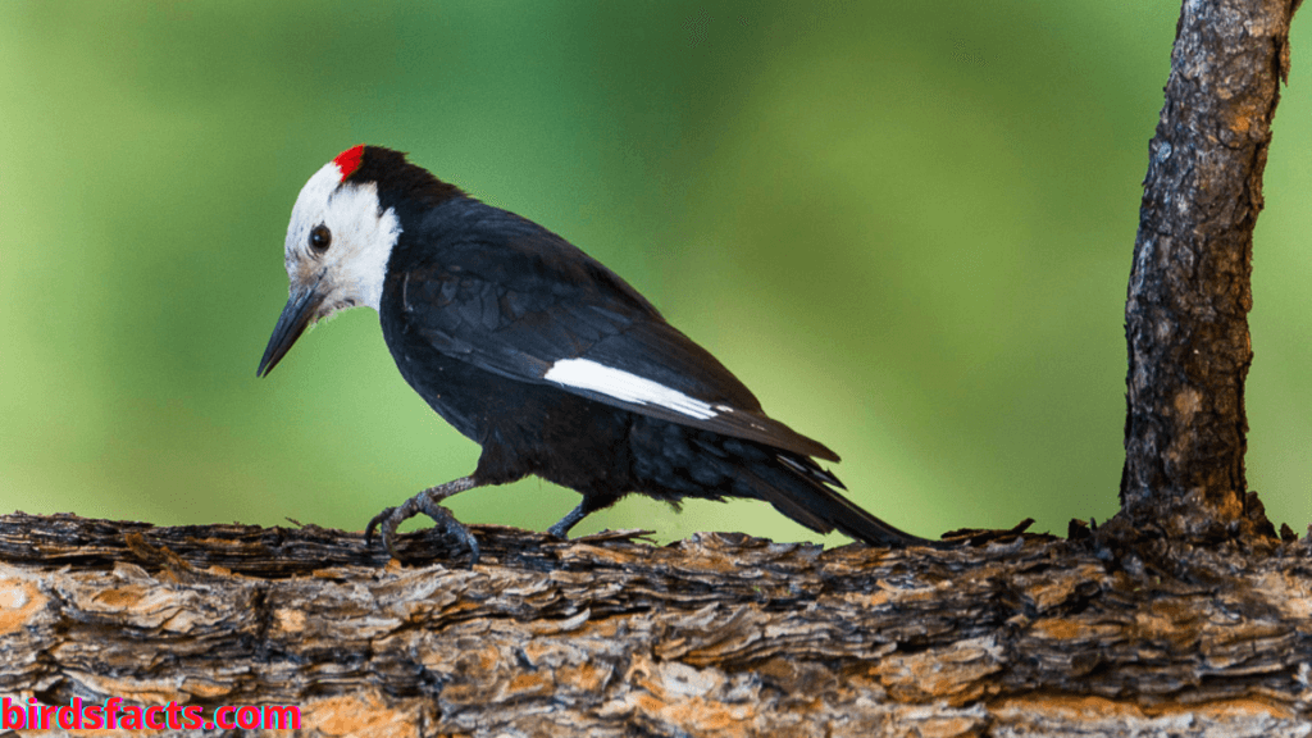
- the bird depth (from camera): 42.1 cm.
- Distance (the bird at (540, 360), the surface at (733, 624)): 8.8 cm.
- depth reading for the surface at (461, 587): 39.4 cm.
- depth reading for the surface at (545, 317): 42.9 cm.
